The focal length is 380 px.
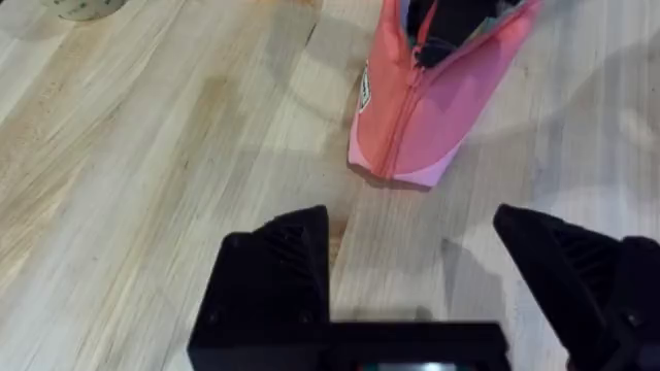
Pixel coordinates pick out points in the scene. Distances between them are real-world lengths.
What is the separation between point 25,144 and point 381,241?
1.036 ft

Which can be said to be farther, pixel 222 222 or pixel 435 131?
pixel 222 222

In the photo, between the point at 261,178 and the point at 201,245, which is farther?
the point at 261,178

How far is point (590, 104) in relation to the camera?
34.5 cm

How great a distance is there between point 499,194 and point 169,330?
0.278 metres

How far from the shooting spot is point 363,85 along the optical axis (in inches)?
10.64

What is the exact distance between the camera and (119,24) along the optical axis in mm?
376

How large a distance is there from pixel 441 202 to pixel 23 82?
0.395 metres

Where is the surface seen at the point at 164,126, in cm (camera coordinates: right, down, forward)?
(-14.4, -5.6, 33.3)

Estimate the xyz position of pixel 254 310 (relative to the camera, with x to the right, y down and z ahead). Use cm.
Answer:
(-2.3, 3.9, 12.1)

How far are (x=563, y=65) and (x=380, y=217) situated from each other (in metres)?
0.241

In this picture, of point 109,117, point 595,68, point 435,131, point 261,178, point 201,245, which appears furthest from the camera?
point 595,68

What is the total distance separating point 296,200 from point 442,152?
0.395 ft

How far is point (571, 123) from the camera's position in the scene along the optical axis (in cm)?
33.8

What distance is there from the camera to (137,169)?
1.041 feet

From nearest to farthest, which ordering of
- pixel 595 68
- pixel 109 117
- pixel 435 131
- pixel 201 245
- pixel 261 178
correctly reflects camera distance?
pixel 435 131, pixel 201 245, pixel 261 178, pixel 109 117, pixel 595 68

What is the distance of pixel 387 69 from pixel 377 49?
0.014 meters

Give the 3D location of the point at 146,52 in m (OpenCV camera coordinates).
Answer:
(-0.174, -0.133, 0.363)

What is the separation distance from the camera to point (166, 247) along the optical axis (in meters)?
0.293

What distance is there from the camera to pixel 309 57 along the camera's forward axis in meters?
0.362

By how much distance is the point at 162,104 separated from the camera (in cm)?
34.1

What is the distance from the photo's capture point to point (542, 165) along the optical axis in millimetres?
322

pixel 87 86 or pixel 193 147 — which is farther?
pixel 87 86
